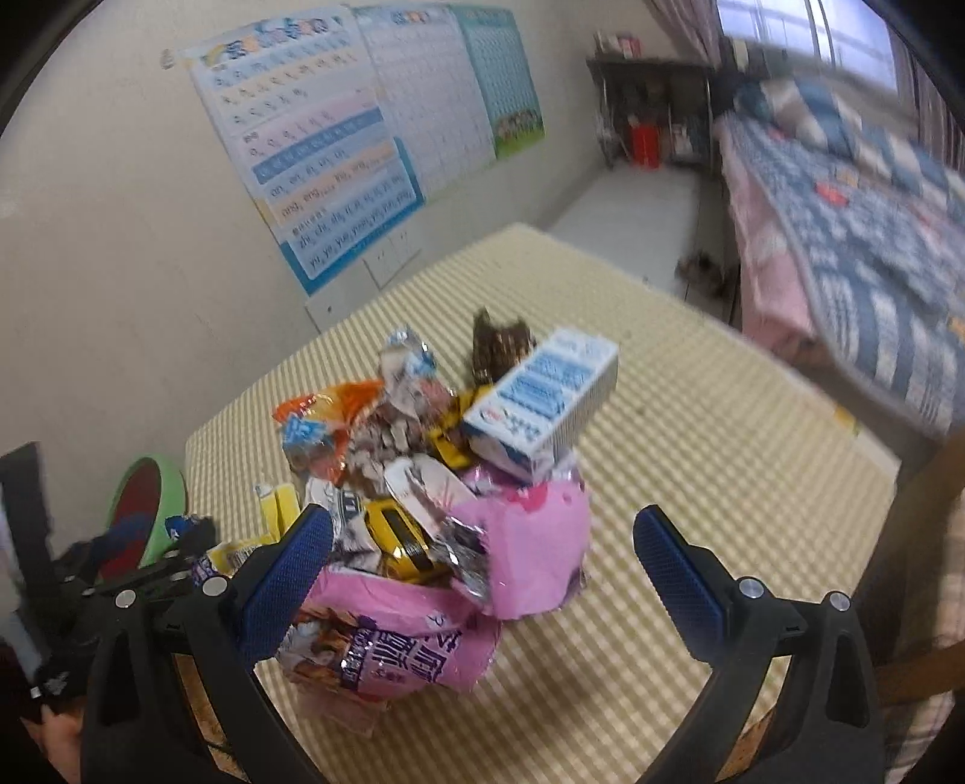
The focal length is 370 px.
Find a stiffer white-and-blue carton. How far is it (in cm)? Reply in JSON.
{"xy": [543, 398], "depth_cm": 22.3}
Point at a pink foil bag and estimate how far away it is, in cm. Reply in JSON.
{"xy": [415, 652], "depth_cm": 15.1}
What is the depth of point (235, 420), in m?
0.363
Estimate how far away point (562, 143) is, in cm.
128.6
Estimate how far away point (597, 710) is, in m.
0.135
